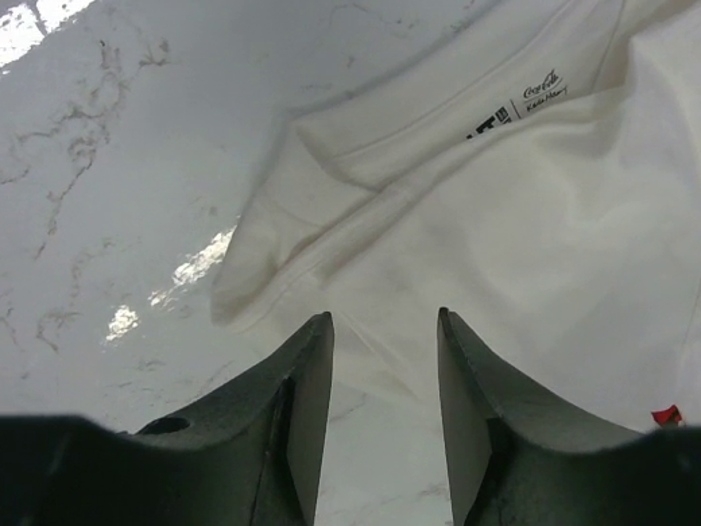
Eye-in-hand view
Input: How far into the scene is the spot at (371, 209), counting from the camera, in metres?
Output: 0.218 metres
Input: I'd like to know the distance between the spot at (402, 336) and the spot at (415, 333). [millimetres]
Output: 7 millimetres
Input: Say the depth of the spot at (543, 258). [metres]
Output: 0.258 metres
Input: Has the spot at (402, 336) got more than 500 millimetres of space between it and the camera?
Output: no
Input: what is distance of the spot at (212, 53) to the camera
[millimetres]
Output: 181 millimetres
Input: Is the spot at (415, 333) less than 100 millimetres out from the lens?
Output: no
